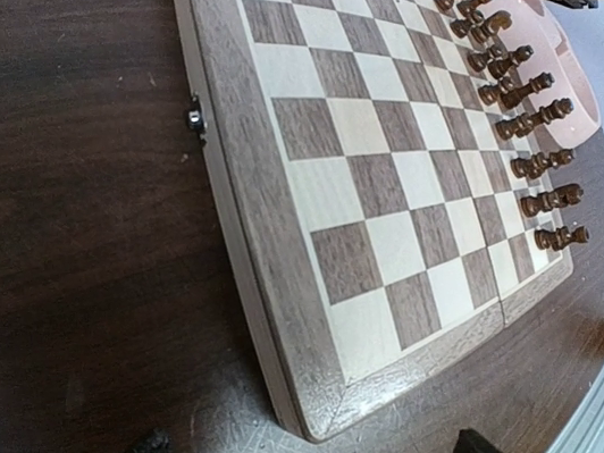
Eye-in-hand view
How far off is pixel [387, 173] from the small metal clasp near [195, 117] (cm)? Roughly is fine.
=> 9
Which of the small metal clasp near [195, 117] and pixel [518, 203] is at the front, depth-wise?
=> small metal clasp near [195, 117]
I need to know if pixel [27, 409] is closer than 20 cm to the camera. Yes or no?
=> Yes.
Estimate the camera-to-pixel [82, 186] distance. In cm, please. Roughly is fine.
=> 14
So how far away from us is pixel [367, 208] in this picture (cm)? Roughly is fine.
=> 17
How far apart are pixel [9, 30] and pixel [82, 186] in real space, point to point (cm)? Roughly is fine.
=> 9
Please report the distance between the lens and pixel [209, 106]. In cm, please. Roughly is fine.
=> 15
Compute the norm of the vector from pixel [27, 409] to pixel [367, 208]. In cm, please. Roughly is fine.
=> 16
